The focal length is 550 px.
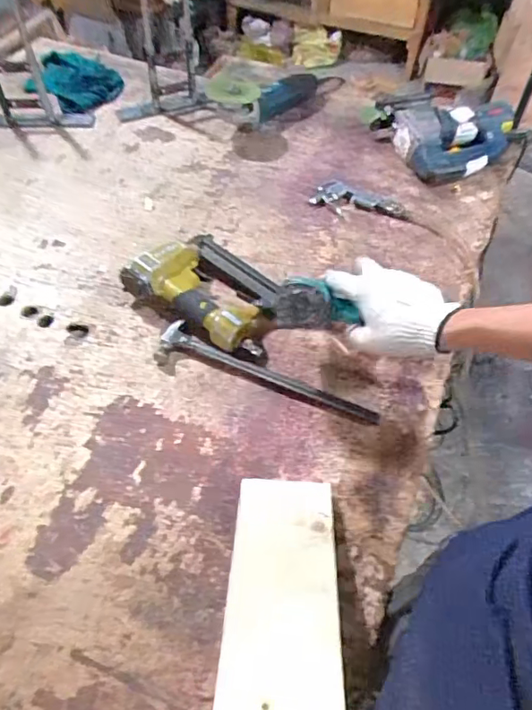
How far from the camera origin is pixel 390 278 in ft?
1.922

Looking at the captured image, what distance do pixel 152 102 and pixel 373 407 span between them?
780 mm

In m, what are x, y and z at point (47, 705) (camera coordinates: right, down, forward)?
(-0.196, 0.313, 0.490)

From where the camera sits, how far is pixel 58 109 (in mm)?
1070

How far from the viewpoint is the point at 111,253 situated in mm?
846

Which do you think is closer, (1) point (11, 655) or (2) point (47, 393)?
(1) point (11, 655)

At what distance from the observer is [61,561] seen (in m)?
0.565

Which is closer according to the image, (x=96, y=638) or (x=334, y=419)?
(x=96, y=638)

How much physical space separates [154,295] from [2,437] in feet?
0.864

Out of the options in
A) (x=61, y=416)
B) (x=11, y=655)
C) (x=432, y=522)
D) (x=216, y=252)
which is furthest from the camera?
(x=432, y=522)

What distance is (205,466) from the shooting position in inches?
25.01

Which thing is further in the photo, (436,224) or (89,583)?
(436,224)

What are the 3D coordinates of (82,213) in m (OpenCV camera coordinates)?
(-0.302, -0.232, 0.900)

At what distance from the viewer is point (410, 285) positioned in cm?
58.2

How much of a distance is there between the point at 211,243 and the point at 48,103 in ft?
1.742

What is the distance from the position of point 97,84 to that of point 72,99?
6.5cm

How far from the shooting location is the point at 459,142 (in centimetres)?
94.8

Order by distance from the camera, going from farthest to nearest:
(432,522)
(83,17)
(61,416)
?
(83,17) > (432,522) > (61,416)

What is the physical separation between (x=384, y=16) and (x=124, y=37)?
45.92 inches

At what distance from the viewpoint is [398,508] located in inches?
24.12

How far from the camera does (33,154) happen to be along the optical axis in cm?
100.0

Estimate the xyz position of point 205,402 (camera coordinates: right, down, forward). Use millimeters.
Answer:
(-76, 59, 686)

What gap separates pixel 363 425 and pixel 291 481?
123mm
